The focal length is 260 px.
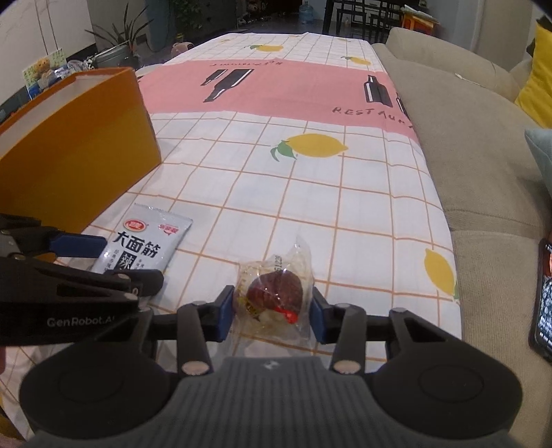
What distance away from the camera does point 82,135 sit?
0.536 ft

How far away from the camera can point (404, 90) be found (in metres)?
0.395

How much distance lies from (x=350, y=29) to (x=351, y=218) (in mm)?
4368

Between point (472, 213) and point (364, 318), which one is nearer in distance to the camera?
point (364, 318)

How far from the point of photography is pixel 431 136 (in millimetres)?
292

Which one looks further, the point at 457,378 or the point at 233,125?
the point at 233,125

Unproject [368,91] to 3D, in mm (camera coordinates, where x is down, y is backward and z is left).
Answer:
(-236, -362, -160)

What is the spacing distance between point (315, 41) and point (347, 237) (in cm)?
76.0

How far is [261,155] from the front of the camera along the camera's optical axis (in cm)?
25.9

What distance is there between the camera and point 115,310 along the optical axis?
0.098 metres

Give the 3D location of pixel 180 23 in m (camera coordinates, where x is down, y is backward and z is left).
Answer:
(-2.366, -2.059, 1.044)

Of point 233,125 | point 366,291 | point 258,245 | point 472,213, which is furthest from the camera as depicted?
point 233,125

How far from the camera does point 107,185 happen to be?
21.1cm

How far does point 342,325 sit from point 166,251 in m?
0.149

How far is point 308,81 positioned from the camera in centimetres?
39.2

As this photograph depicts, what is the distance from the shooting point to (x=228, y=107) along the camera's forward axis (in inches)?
13.18

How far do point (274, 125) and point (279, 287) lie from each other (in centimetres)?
23.9

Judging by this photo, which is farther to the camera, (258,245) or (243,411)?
(258,245)

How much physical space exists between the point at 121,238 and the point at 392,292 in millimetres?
209

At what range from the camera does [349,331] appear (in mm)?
76

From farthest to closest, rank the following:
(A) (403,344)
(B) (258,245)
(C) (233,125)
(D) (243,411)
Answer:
(C) (233,125)
(B) (258,245)
(A) (403,344)
(D) (243,411)

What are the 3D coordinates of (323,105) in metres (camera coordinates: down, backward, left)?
(-0.180, -0.329, -0.071)

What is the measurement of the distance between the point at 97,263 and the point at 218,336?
0.135m
